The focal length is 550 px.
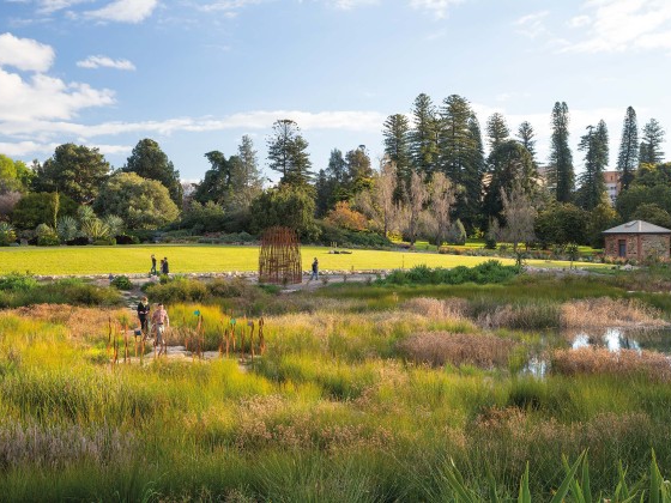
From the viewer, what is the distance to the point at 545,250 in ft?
166

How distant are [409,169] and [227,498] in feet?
226

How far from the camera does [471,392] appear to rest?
6.25 m

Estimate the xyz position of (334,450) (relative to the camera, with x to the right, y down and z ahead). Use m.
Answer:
(0.00, 1.47, 4.08)

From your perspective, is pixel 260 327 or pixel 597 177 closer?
pixel 260 327

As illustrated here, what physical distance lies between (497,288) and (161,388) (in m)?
14.5

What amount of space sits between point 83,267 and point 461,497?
2535 cm

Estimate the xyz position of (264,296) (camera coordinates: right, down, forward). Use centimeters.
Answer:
(-215, 136, 1671)

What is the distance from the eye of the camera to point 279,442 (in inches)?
178

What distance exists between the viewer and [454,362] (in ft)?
28.4

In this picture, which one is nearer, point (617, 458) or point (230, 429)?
point (617, 458)

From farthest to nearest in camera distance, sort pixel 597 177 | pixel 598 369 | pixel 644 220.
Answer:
pixel 597 177 → pixel 644 220 → pixel 598 369

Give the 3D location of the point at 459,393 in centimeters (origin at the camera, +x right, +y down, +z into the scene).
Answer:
(139, 159, 620)

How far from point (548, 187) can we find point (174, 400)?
79645mm

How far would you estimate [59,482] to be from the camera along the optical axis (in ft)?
11.6

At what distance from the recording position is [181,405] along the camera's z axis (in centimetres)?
556

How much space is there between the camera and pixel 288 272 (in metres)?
23.4

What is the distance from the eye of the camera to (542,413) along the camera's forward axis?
561cm

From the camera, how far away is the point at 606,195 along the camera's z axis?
227 feet

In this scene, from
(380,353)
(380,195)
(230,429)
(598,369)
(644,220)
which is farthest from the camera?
(380,195)

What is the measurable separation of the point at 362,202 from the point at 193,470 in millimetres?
56931

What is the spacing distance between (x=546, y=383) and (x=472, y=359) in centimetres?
226

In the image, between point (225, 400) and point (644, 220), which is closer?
point (225, 400)
